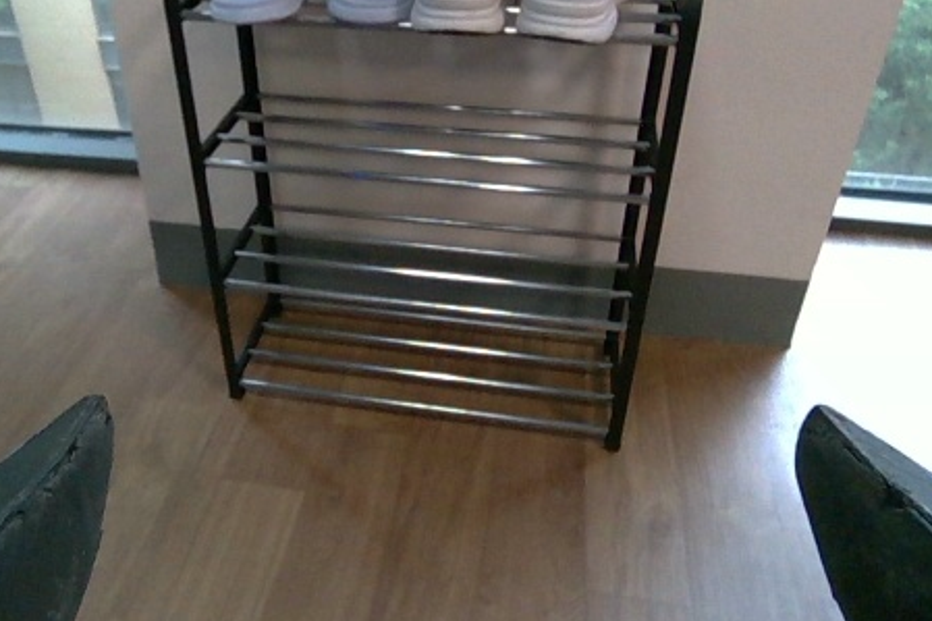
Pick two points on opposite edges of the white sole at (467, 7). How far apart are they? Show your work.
Real span ≈ 8.3 cm
Endpoints: (414, 7), (501, 7)
Apparent span = 501 - 414 = 87 px
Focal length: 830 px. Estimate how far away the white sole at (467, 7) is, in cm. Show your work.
Depth = focal length * real span / apparent span = 830 * 8.3 / 87 = 79.2 cm
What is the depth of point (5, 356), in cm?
122.1
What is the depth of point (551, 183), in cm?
109.7
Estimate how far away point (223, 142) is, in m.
1.060
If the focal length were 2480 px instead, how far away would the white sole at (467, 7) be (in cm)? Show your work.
Depth = focal length * real span / apparent span = 2480 * 8.3 / 87 = 236.6 cm
